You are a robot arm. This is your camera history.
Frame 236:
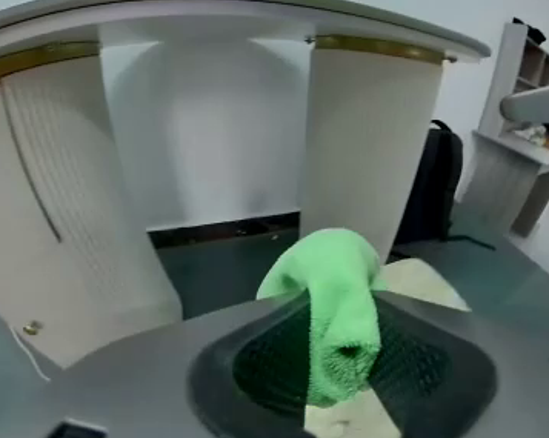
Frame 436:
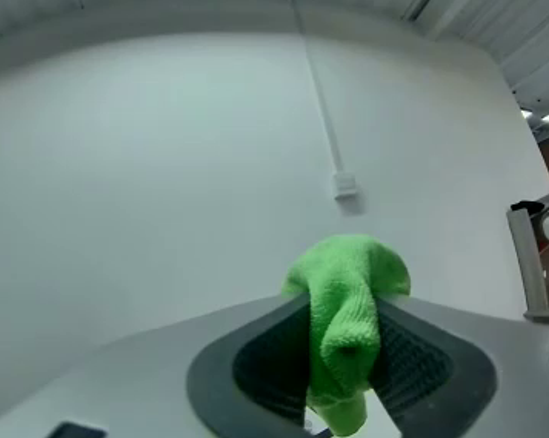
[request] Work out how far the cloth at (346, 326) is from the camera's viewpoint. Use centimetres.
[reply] 9.2
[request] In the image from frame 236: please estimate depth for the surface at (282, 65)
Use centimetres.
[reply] 61.9
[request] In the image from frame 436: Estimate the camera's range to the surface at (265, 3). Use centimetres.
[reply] 97.5
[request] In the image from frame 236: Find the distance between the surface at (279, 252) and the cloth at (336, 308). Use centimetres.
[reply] 85.0
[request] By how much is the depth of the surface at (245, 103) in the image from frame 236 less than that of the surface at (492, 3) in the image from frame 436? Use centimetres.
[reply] 10.8
